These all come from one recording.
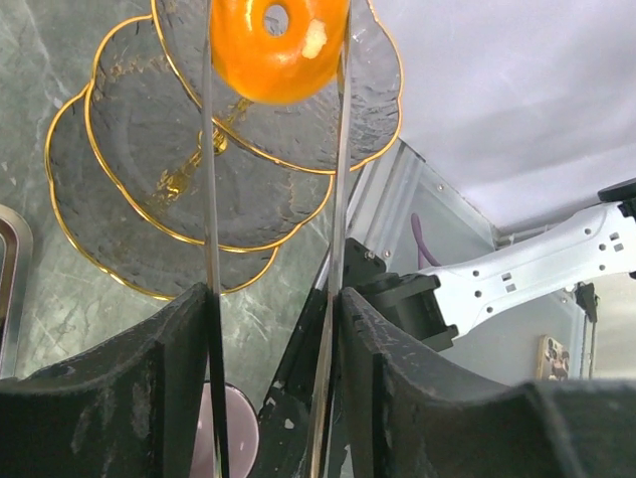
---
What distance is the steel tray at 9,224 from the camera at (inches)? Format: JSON {"value_in": 13.4}
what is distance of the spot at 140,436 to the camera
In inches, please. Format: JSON {"value_in": 2.9}
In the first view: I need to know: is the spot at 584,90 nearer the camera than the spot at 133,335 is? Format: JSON {"value": false}
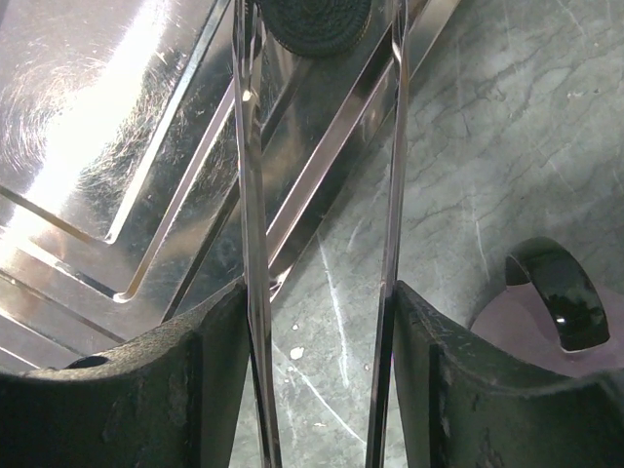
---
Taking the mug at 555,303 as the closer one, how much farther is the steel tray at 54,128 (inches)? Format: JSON {"value_in": 3.4}
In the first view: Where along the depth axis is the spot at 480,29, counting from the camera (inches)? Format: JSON {"value_in": 19.1}
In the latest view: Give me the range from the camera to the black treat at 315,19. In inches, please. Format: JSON {"value_in": 6.7}
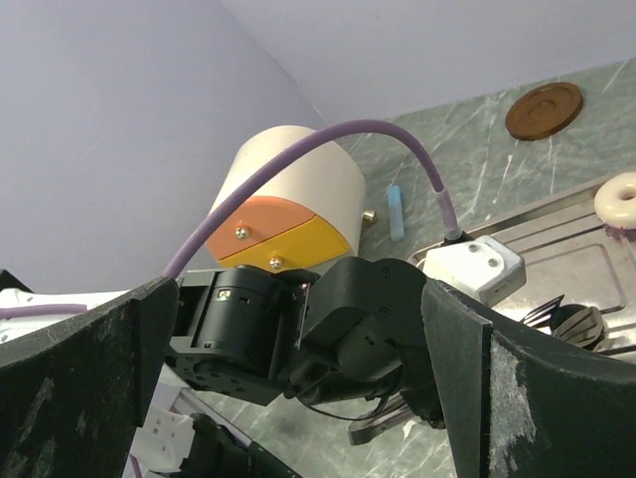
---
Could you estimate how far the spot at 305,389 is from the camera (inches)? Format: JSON {"value_in": 11.2}
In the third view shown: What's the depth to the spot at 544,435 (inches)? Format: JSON {"value_in": 2.8}
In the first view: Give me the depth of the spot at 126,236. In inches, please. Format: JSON {"value_in": 15.6}
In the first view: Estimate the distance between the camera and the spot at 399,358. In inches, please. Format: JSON {"value_in": 3.4}
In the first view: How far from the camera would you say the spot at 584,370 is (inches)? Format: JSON {"value_in": 30.6}
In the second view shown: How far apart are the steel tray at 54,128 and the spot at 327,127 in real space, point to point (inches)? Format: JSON {"value_in": 5.2}
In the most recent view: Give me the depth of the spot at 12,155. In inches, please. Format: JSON {"value_in": 27.0}
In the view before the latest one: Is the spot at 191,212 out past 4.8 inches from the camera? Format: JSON {"value": true}
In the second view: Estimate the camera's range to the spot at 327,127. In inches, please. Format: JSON {"value_in": 7.6}
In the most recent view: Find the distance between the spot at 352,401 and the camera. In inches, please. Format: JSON {"value_in": 23.5}
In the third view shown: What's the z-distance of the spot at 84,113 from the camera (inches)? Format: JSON {"value_in": 29.7}
